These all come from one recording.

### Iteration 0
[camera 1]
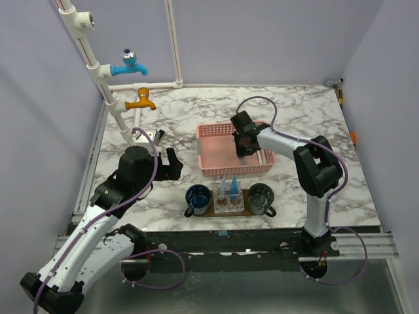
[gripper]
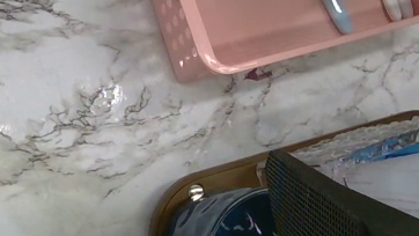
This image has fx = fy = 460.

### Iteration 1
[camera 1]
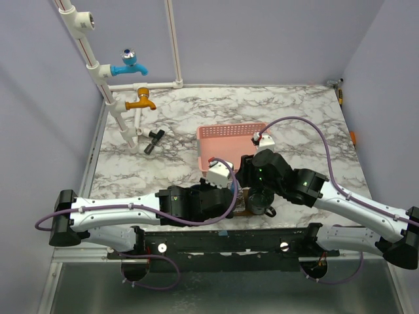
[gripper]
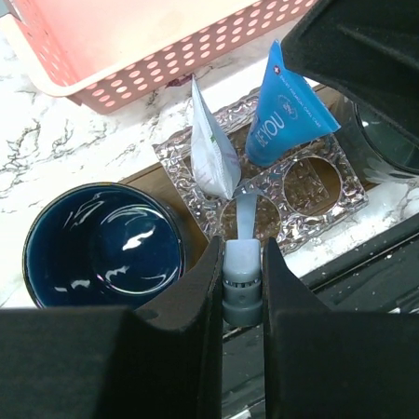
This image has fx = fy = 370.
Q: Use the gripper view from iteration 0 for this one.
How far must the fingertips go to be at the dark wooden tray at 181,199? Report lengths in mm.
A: I'd put it at 190mm.

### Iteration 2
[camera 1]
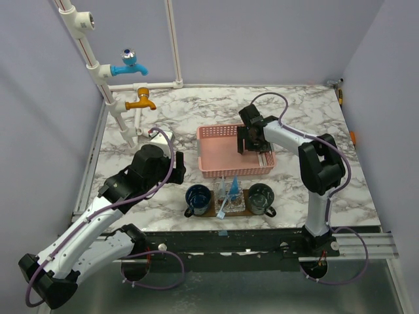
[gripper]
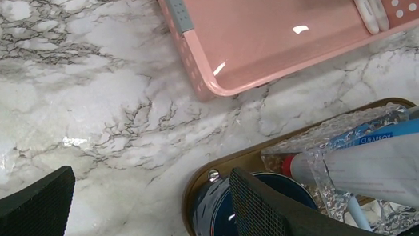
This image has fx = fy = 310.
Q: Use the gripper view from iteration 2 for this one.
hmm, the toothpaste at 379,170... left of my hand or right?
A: Hmm, right.
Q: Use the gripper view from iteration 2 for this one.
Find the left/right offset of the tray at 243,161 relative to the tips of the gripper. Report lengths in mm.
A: Roughly 86mm right.
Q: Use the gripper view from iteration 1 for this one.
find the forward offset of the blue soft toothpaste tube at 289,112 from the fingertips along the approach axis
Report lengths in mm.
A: That'd be 63mm.
